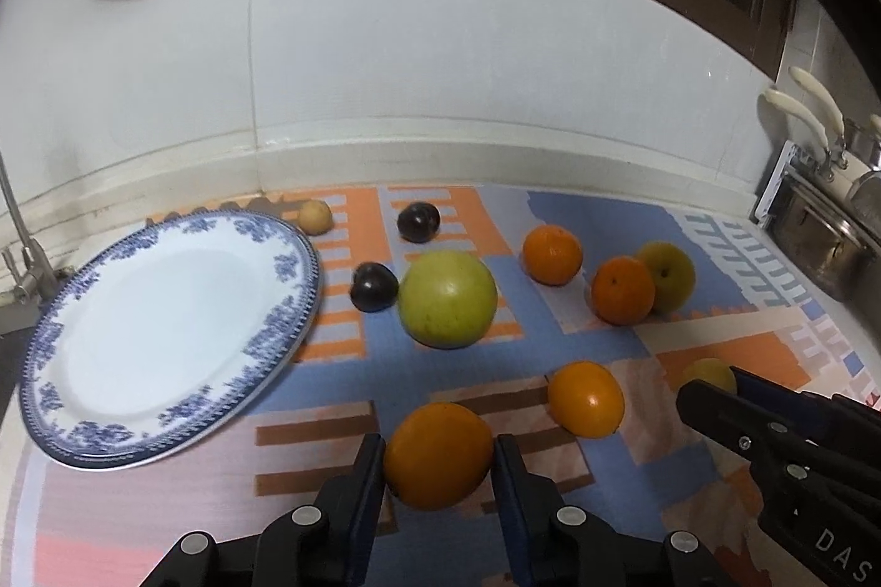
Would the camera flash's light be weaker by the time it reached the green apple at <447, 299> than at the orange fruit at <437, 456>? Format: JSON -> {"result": "yes"}
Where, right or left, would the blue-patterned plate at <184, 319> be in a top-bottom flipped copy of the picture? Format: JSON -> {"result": "left"}
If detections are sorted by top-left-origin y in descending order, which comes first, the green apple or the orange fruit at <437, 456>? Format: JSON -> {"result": "the orange fruit"}
